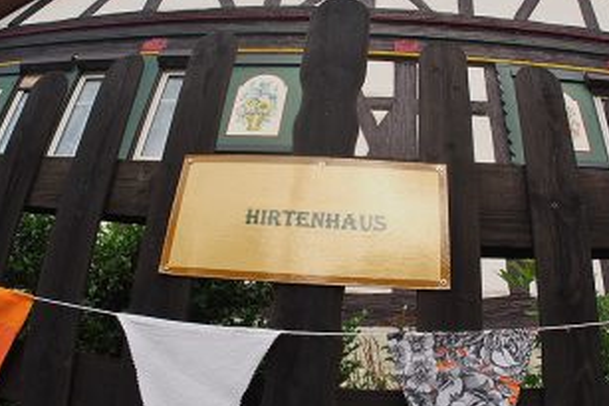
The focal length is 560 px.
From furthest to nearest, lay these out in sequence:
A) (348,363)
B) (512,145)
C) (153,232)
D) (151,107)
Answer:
(151,107) → (512,145) → (348,363) → (153,232)

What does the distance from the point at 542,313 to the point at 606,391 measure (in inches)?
12.2

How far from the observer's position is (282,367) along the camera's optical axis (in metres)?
1.56

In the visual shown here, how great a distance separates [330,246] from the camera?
1595mm

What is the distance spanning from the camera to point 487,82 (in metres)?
6.50

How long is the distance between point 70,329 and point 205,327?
0.53 meters

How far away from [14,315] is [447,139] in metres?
1.50

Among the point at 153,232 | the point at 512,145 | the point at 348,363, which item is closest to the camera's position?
the point at 153,232

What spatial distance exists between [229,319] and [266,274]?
0.75 metres

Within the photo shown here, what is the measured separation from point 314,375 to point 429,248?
18.3 inches

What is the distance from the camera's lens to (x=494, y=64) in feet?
21.5

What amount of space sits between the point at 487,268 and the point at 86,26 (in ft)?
21.1

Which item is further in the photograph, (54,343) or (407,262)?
(54,343)

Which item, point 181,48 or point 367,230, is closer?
point 367,230

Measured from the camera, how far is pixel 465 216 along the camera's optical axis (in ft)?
5.25

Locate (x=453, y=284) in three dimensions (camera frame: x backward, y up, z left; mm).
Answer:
(-1547, -232, -428)

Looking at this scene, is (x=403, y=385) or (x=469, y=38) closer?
(x=403, y=385)

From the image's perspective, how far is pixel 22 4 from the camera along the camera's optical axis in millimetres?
9377

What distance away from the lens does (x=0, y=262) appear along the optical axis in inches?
85.8

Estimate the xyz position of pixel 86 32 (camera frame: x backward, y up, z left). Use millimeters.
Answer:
(-8238, 2388, 2952)

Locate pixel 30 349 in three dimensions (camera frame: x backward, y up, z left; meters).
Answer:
(-1.95, -0.46, 0.84)

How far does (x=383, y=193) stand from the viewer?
1.62 m
